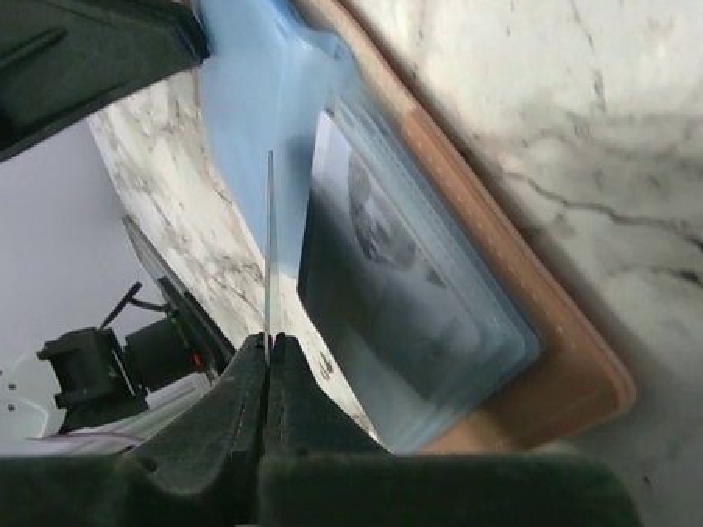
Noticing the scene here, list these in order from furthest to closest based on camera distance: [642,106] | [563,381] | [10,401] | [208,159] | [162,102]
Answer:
[10,401], [162,102], [208,159], [563,381], [642,106]

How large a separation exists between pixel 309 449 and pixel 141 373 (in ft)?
1.712

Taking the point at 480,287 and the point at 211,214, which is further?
the point at 211,214

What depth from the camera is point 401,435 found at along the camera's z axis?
0.160 m

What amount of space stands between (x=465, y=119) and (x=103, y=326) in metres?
0.548

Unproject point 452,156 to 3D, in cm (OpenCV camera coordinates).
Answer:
(1.7, -1.8, 10.4)

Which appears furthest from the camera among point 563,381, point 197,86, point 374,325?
point 197,86

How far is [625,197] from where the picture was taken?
0.082 meters

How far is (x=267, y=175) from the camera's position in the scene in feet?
0.536

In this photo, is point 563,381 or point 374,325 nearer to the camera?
point 563,381

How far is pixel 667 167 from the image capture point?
0.075 metres

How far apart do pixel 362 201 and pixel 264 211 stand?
68 millimetres

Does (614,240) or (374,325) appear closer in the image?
(614,240)

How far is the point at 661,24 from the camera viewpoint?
68 mm

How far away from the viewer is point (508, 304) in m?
0.098

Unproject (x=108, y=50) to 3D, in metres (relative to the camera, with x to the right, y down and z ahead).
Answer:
(-0.069, -0.061, 0.169)

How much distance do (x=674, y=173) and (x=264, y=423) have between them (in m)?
0.063

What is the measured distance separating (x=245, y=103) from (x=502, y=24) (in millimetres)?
87

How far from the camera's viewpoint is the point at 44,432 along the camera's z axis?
50.6 cm

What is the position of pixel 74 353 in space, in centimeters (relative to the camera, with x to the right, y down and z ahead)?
(-25.0, 8.1, 53.1)

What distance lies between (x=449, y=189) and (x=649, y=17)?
0.139 ft

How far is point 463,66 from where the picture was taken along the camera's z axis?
9.8 centimetres

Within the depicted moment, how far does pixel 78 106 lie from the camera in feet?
0.581
